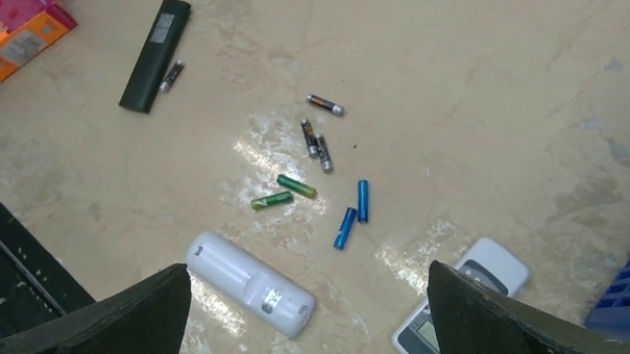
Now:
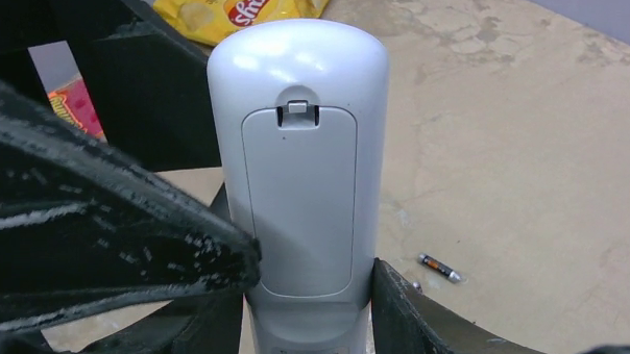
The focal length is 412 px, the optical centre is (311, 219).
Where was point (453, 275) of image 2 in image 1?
[335, 108]
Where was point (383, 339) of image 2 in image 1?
on the gripper
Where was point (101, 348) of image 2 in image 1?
on the gripper
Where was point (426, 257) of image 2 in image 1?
[312, 97]
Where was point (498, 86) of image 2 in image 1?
out of view
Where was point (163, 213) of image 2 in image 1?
out of view
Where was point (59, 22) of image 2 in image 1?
moved
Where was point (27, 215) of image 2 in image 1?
out of view
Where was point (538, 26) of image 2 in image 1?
out of view
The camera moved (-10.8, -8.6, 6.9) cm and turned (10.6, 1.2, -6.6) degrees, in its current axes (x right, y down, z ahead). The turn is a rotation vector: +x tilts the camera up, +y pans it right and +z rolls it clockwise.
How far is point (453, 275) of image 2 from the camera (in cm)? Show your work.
In image 1: (335, 108)
Lens distortion: small
Without the rotation = (335, 108) rotated by (-10.6, -1.2, 6.6) degrees = (334, 190)
Shift in x = 334 − 453 = -119 px
Pixels from centre = 334 − 311 = 23 px
Depth = (focal length × move right − pixels from centre × move ahead) / shift = (412 × (-10.8) − 23 × 6.9) / (-119) = (-4449.6 − 158.7) / (-119) = -4608.3 / (-119) = 38.7 cm
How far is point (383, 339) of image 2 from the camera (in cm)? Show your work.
In image 1: it moves with the camera, so can't triangulate
Depth ≈ 11.8 cm
